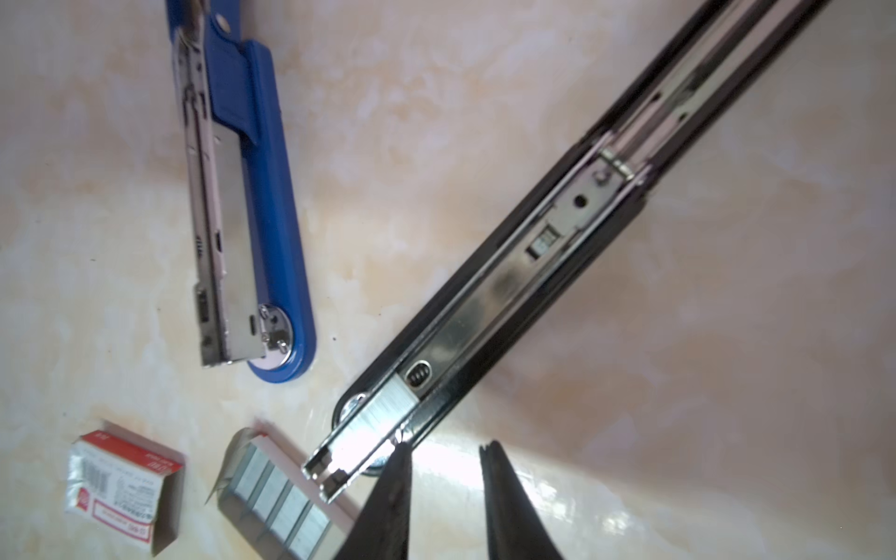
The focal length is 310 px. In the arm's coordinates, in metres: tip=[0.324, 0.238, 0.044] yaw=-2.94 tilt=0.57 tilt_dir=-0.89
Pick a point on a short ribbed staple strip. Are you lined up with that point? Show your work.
Short ribbed staple strip: pixel (388, 405)
Going straight down, the gripper lands at: (466, 414)
Error right in the image ≈ -0.019 m
Error up in the image ≈ 0.012 m
Image right, in the arm's axes = (cos(yaw), sin(yaw)) = (cos(-2.94), sin(-2.94)) = (-0.980, -0.200)
Image up, in the arm's axes = (-sin(yaw), cos(yaw)) = (0.200, -0.980)
Move = error right · image right + error up · image up = -0.019 · (-0.980, -0.200) + 0.012 · (0.200, -0.980) = (0.021, -0.008) m
New position = tip + move = (0.324, 0.238) + (0.021, -0.008) = (0.345, 0.230) m
Distance to move = √(0.021² + (-0.008)²) = 0.022 m
Lined up (within 0.02 m)? 0.022 ≥ 0.02, so no
